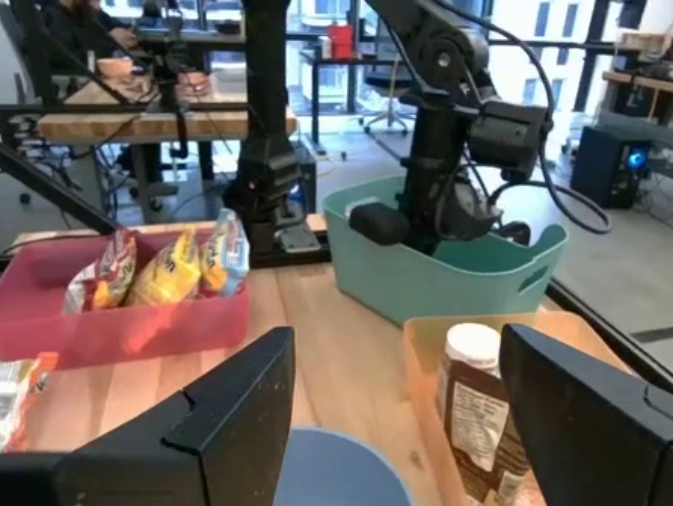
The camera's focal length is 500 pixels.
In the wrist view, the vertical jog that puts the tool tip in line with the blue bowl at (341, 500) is 0.220 m down.
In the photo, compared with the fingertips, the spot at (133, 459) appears lower.
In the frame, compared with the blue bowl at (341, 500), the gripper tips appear higher.
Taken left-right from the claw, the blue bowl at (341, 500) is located 0.025 m left.
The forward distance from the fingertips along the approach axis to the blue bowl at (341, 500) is 0.171 m.
